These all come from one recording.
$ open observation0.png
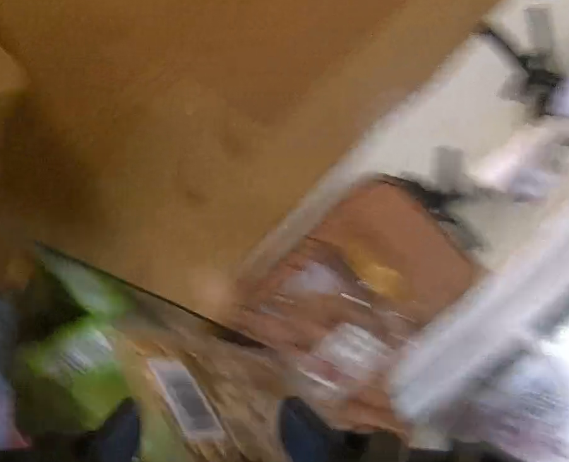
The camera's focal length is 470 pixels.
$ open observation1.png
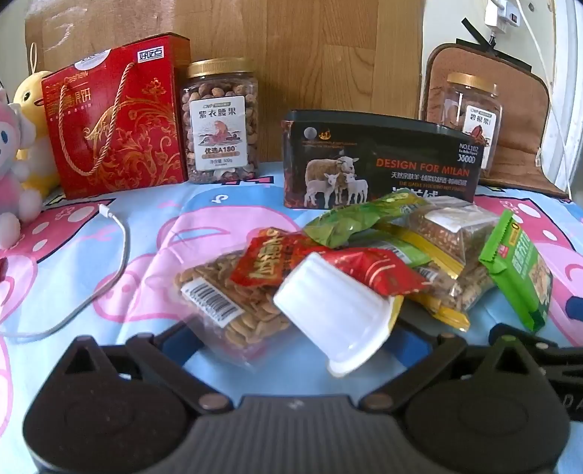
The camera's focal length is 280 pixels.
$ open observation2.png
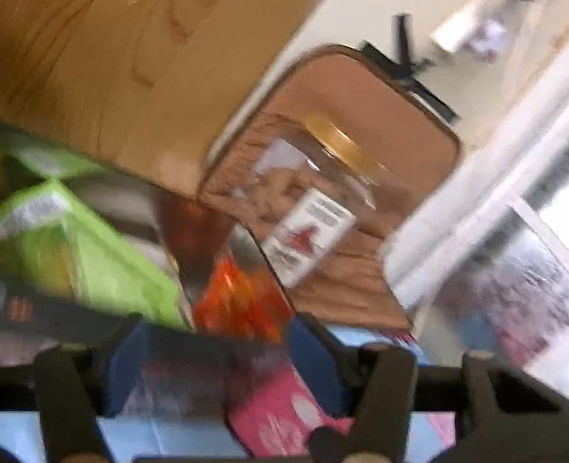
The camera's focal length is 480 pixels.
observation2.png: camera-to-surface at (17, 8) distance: 0.271 m
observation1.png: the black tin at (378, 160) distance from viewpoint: 0.231 m
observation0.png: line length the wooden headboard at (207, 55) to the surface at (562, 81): 0.398 m
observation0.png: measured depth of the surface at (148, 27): 0.267 m
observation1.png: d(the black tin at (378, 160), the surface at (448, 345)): 0.186 m
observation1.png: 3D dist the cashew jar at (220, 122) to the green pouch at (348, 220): 0.199 m
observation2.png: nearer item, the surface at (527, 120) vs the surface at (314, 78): the surface at (314, 78)
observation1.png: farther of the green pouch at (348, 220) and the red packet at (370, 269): the green pouch
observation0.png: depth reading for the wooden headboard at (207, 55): 0.296 m
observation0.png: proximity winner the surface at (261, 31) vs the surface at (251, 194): the surface at (261, 31)
